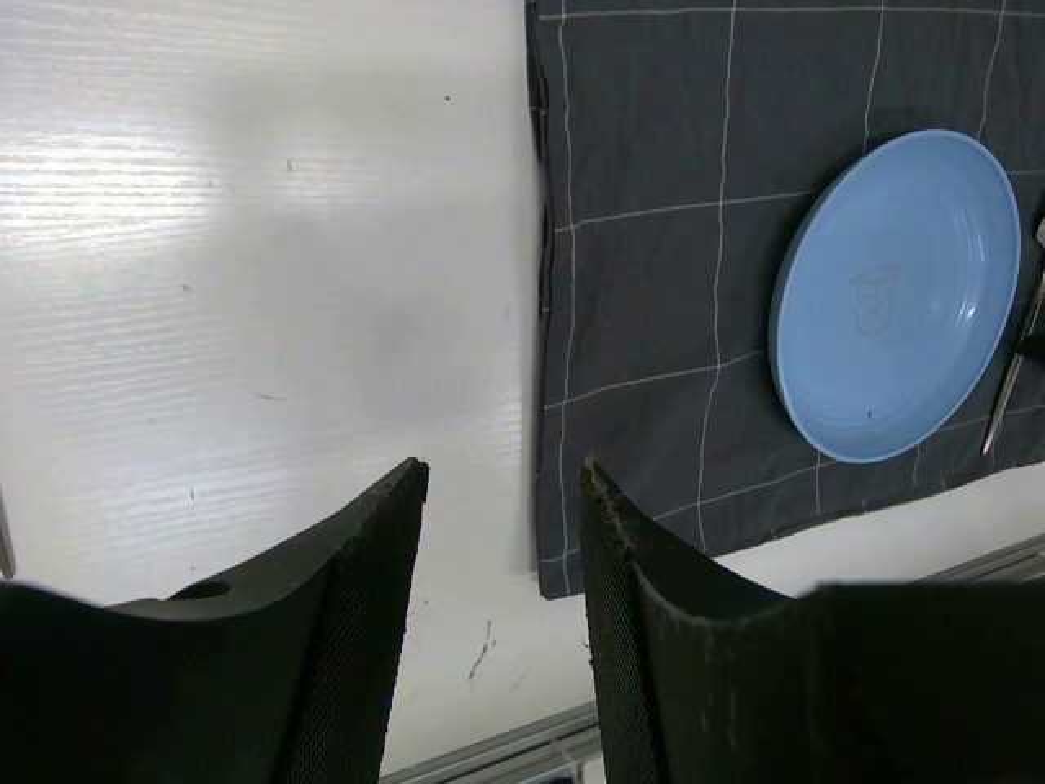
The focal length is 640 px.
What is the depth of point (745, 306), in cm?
36.2
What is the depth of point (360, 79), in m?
0.258
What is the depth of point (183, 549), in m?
0.290
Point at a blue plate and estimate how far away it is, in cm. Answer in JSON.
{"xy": [902, 265], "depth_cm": 40.1}
